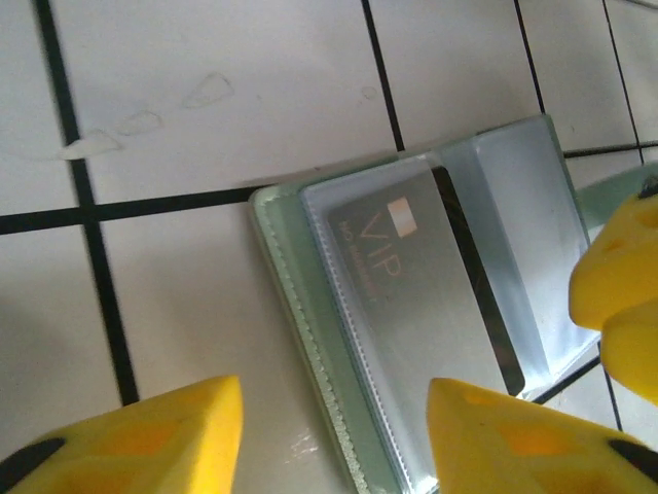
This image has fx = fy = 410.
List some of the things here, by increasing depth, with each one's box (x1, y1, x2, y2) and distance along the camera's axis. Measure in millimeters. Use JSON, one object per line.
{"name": "green card holder", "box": [251, 177, 401, 494], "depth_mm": 112}
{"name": "gray VIP card", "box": [327, 175, 441, 327], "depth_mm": 122}

